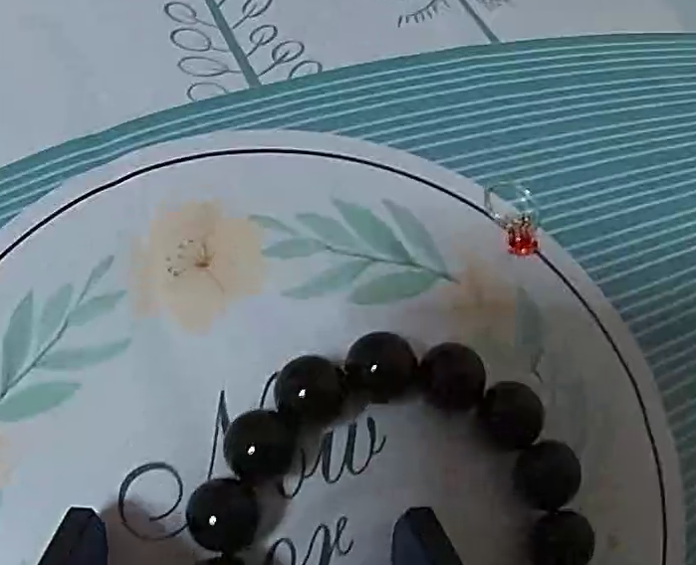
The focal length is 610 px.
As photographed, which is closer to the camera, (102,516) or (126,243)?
(102,516)

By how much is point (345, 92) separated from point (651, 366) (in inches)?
4.42

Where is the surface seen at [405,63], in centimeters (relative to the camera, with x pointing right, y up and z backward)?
(1.9, 6.7, -17.8)

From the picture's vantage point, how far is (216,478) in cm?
11.6

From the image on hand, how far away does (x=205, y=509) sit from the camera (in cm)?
11.1

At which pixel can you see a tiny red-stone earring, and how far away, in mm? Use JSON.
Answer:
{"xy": [520, 226], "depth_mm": 159}

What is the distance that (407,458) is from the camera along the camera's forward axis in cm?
13.1

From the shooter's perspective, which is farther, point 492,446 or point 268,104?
point 268,104

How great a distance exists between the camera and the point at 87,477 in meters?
0.119

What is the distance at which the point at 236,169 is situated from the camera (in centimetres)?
15.5

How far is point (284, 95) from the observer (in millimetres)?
167

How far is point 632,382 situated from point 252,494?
10.0 centimetres

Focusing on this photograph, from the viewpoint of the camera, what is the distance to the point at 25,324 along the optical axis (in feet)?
0.428

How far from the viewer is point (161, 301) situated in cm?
13.7

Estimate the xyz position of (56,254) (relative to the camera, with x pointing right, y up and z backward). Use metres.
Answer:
(-0.071, 0.008, -0.139)

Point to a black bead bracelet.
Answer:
(533, 471)

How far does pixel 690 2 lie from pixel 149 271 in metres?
0.258

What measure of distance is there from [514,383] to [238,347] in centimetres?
6.3

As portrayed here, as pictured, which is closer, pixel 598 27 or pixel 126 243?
pixel 126 243
